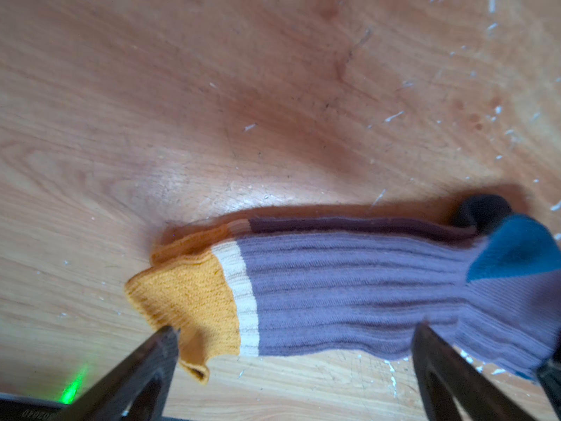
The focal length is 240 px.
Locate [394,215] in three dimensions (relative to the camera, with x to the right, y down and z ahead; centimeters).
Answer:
(6.4, 0.2, 12.9)

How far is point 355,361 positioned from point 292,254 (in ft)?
0.387

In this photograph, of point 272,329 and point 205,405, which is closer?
point 272,329

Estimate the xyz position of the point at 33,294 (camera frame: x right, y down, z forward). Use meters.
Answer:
(-0.136, 0.043, 0.138)

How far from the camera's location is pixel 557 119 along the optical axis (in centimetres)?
11.1

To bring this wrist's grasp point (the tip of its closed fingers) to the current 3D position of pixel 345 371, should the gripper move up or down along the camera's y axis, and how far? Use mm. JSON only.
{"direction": "down", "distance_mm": 71}

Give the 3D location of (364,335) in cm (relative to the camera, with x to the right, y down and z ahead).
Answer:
(5.2, 7.2, 14.5)

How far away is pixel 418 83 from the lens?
0.333ft

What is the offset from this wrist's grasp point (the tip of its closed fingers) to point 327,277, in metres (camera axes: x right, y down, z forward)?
(0.023, -0.013, 0.036)

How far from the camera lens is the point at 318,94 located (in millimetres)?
101

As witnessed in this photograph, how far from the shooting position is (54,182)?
11.2 centimetres

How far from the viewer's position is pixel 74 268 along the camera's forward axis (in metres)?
0.132

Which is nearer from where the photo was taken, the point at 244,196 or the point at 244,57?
the point at 244,57

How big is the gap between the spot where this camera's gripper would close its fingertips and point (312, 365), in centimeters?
10.8

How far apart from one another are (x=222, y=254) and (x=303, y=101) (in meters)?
0.078

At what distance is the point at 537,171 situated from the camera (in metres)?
0.123

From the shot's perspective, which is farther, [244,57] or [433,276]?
[433,276]

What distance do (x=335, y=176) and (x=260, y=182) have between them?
38mm

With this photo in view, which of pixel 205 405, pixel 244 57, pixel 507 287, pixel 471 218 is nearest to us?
pixel 244 57

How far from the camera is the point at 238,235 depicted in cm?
11.8

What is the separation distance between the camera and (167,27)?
0.089 meters

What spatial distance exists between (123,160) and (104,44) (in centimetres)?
4.2

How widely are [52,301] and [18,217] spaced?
50mm

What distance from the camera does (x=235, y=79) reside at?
97 millimetres

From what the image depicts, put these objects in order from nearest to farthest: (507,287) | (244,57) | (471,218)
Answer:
(244,57)
(471,218)
(507,287)

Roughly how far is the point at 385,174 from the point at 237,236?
8.1 cm

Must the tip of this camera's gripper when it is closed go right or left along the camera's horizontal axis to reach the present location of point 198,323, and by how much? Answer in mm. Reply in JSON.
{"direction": "left", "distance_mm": 49}
